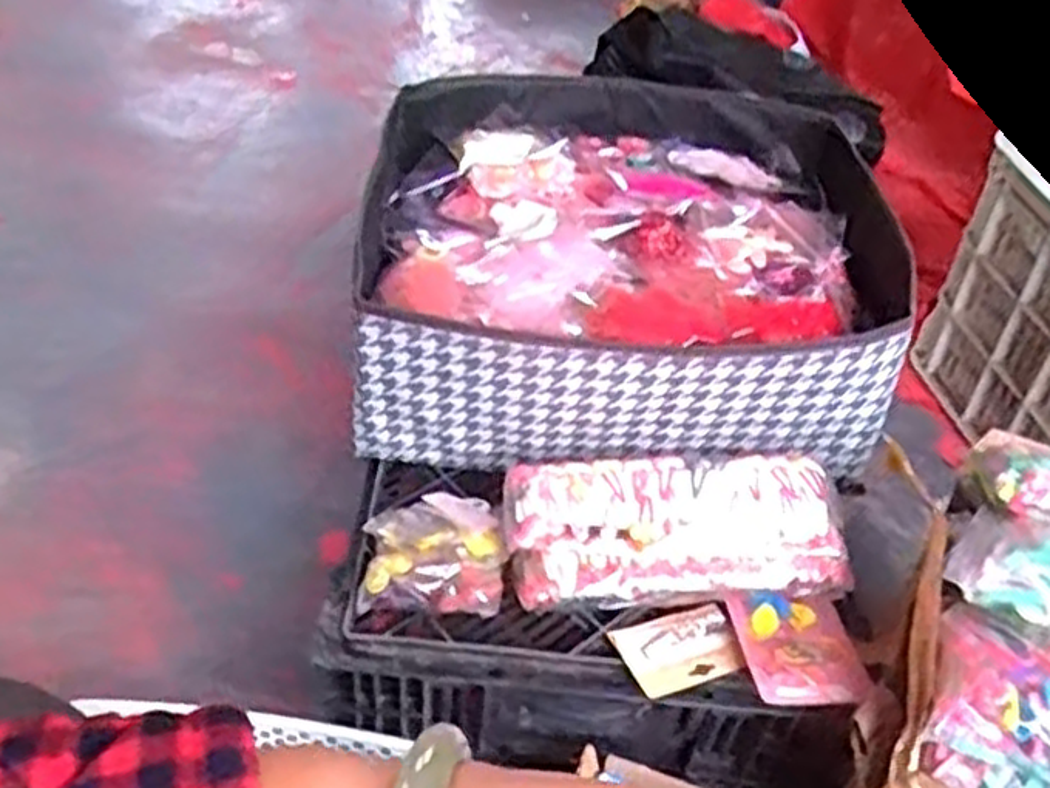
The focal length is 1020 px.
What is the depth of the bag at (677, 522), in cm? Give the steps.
Edges: (506, 542), (840, 524)
Real size ≈ 23.7 cm
Apparent size = √((840 − 506)² + (542 − 524)²) = 334 px
Depth = focal length × real size / apparent size = 1020 × 23.7 / 334 = 72.4 cm
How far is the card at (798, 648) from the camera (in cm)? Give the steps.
Edges: (726, 598), (863, 700)
Real size ≈ 11.6 cm
Apparent size = √((863 − 726)² + (700 − 598)²) = 171 px
Depth = focal length × real size / apparent size = 1020 × 11.6 / 171 = 69.2 cm
